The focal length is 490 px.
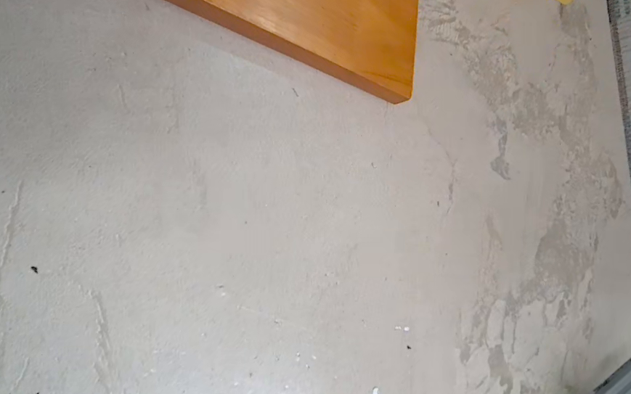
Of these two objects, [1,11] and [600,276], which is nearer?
[1,11]

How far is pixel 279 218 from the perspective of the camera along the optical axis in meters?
0.314

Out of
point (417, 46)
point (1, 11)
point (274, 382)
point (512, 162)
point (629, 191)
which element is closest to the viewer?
point (1, 11)

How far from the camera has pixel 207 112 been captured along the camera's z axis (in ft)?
0.956

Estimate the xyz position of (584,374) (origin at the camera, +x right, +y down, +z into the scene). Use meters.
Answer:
(0.303, 0.186, 0.528)

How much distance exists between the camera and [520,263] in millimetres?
469

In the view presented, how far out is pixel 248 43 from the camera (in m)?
0.311

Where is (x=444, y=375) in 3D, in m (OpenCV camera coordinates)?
(0.105, 0.135, 0.391)

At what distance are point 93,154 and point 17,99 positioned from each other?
38 mm

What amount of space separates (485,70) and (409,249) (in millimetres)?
197

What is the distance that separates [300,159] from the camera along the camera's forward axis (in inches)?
12.88

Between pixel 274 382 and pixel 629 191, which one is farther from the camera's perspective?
pixel 629 191

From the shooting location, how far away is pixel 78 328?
24.6cm

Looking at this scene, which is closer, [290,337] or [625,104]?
[290,337]

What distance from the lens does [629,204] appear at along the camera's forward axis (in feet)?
2.096

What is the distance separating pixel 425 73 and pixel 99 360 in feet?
1.011

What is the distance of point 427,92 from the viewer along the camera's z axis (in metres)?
0.408

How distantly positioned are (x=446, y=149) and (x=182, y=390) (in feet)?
0.892

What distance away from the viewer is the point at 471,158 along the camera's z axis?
0.436 meters

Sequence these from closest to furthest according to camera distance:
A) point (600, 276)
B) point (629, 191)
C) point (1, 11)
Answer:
point (1, 11)
point (600, 276)
point (629, 191)

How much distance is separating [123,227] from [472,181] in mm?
299

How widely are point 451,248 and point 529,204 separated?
13.5 centimetres

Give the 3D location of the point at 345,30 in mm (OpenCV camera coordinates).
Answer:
(21, -107, 331)
